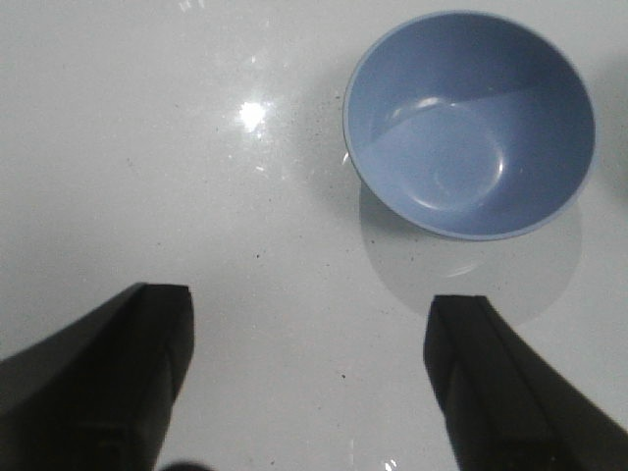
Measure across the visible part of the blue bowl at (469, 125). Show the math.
True size ≈ 13.3 cm
Opposite edges: (343, 108), (594, 143)
Apparent size = √((594 - 343)² + (143 - 108)²) = 253 px
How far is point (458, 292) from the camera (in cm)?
28.8
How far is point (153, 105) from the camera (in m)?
0.331
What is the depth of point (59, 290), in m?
0.294
